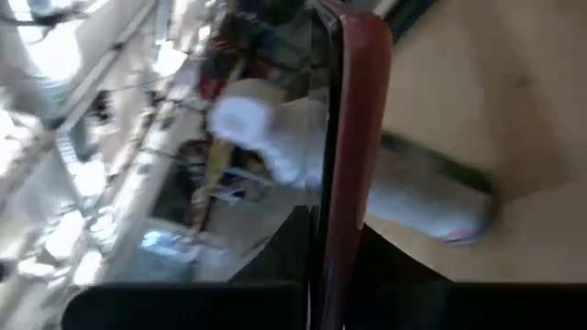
Question: Which object, the spot at pixel <457, 83> or the spot at pixel <75, 101>, has more distance to the camera? Tell me briefly.
Answer: The spot at pixel <75, 101> is the more distant one.

Question: Is the spot at pixel <554, 224> less than 40cm away from where the picture was taken?
Answer: Yes.

Question: The spot at pixel <433, 185> is how far from the camera? Round it. Tell me briefly.
Answer: Roughly 20cm.

Question: What's the camera's distance to the spot at pixel <515, 79>? Round it. Tell me briefly.
Answer: It's 25cm away.

Question: For this image, determine the depth of the spot at pixel <483, 194>. Round it. Tell me briefly.
Answer: About 22cm from the camera.

Question: How far is the spot at pixel <554, 224> away from the spot at pixel <428, 224>? Round it. Tell me briefly.
Answer: Approximately 7cm.

Question: I'd like the distance from the camera to the spot at pixel <428, 224>. Round it. Tell me briefly.
Answer: Estimated at 22cm.

Question: Please determine how far apart the spot at pixel <433, 185> and the spot at pixel <515, 79> are. Round it. Tell me briefly.
Answer: It comes to 13cm.

